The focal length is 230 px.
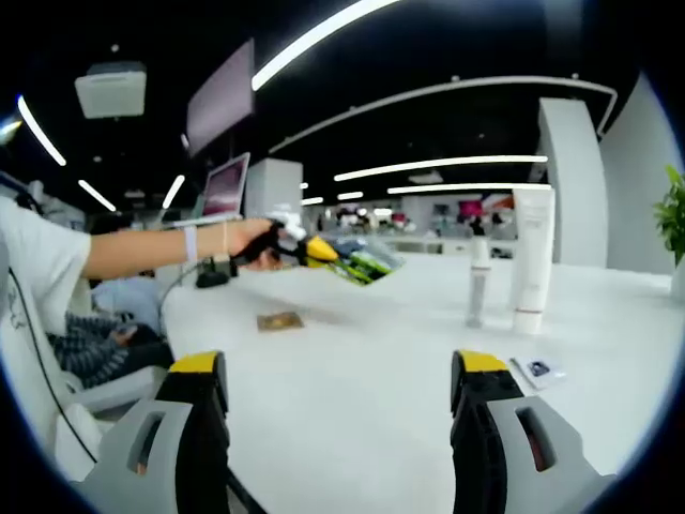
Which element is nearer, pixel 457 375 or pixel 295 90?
pixel 457 375

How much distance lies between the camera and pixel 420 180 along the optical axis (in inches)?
192.25

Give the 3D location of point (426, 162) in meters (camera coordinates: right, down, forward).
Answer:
(1.860, -2.040, 4.371)

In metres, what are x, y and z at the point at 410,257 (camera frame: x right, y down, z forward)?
(0.319, 0.004, 1.006)

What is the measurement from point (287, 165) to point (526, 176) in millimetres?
5342

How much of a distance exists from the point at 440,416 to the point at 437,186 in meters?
5.393

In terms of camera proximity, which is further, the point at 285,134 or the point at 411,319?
the point at 285,134

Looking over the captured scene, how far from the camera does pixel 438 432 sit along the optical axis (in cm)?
10.9

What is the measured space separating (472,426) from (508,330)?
0.874 feet

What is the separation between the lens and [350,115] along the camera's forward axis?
288.0 cm

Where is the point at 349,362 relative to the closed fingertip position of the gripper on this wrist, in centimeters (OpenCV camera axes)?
(-0.2, 5.2, 8.6)

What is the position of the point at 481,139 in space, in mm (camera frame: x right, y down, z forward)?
(2558, -2126, 3152)

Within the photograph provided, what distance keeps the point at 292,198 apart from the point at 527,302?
4635 mm

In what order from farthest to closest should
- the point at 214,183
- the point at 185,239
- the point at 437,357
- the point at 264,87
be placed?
1. the point at 264,87
2. the point at 214,183
3. the point at 185,239
4. the point at 437,357

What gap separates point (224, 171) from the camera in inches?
32.34

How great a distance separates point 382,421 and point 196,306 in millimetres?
383

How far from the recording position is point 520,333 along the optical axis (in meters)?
0.217

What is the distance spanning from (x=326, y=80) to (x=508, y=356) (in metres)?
3.170

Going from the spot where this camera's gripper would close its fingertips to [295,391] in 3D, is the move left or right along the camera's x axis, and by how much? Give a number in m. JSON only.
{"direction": "left", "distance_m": 0.049}

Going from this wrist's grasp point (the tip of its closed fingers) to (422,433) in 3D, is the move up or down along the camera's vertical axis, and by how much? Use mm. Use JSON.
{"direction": "down", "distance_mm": 64}

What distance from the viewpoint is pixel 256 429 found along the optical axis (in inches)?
4.57

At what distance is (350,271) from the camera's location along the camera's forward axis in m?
0.352

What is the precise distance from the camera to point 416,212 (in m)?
5.073

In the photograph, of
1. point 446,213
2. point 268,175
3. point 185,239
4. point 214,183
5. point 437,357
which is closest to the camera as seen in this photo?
point 437,357

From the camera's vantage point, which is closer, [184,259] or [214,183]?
[184,259]

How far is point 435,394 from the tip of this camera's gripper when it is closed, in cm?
9.2

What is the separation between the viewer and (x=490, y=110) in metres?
2.244
